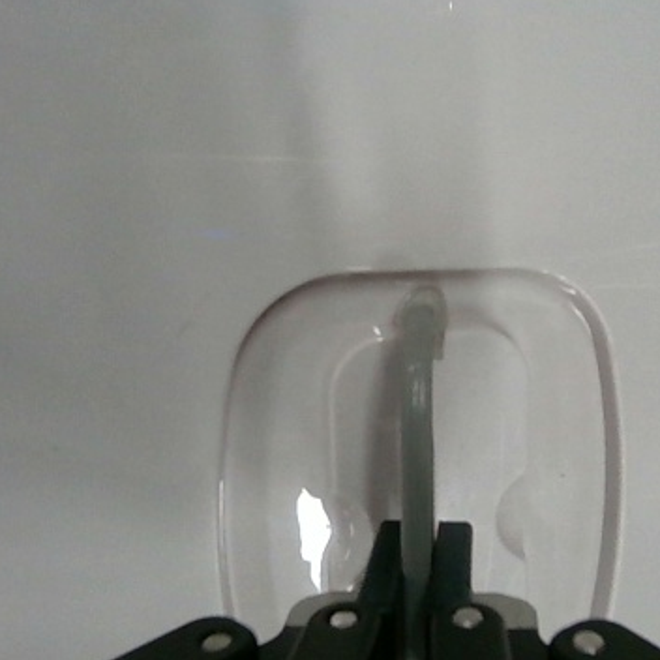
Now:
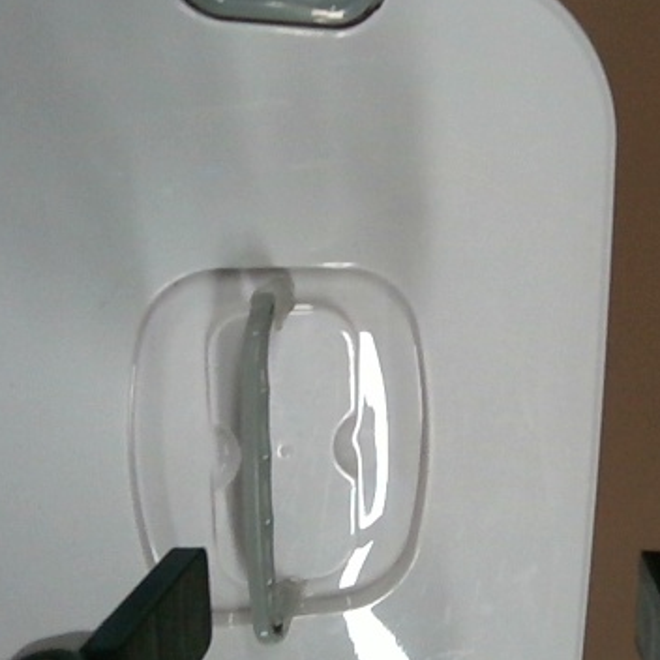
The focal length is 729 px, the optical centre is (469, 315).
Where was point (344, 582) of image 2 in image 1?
hidden
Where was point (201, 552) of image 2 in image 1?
on the gripper
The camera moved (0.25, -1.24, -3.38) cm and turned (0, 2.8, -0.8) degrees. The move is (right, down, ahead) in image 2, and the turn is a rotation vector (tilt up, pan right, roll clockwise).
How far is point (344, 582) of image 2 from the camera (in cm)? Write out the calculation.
Match in image 1: hidden, so can't triangulate
Depth by eye ≈ 26.4 cm
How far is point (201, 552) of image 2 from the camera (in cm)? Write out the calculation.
Match in image 1: it moves with the camera, so can't triangulate
Depth by eye ≈ 14.9 cm
